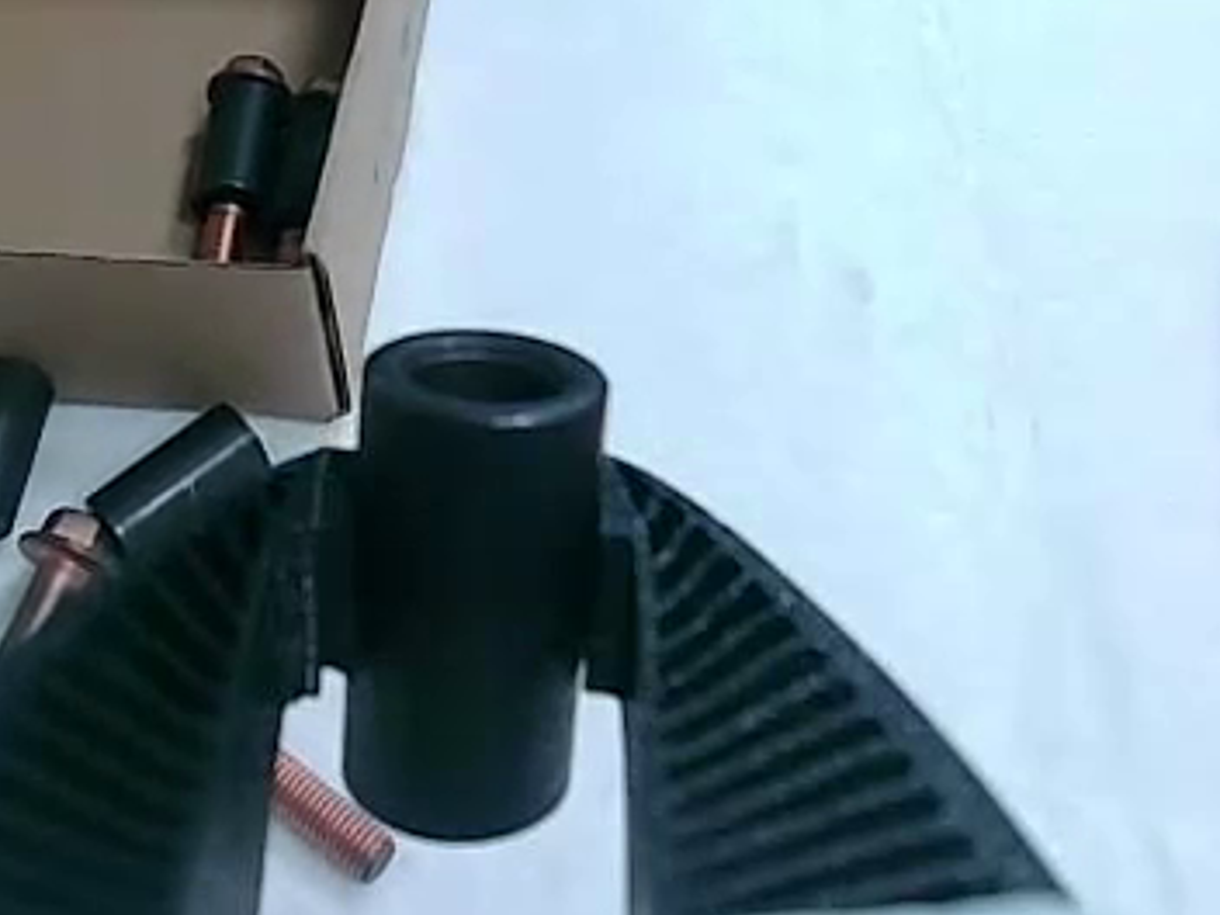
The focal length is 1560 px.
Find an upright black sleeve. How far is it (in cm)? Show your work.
Position in the image: (476, 653)
Edge pixels: (454, 330), (484, 839)
Size in the image = √((484 − 454)² + (839 − 330)²) = 510 px
True size ≈ 4.6 cm
Distance = focal length × true size ÷ size in the image = 1560 × 4.6 ÷ 510 = 14.1 cm
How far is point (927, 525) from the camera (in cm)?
31.1
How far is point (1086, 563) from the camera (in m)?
0.304
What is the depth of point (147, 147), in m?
0.384
